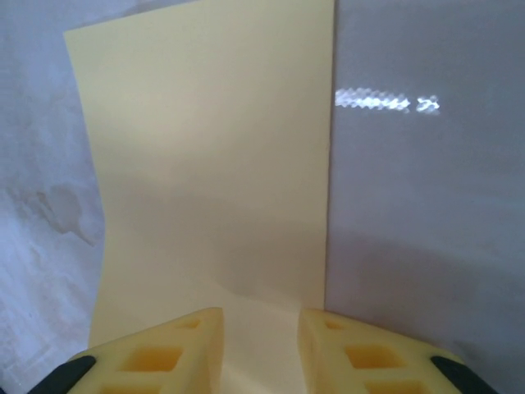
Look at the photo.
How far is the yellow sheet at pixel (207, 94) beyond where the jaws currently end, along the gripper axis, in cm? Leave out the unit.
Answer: 2.1
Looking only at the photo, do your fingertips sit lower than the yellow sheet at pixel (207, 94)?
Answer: yes
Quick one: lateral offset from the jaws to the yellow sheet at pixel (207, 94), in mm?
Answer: 15 left
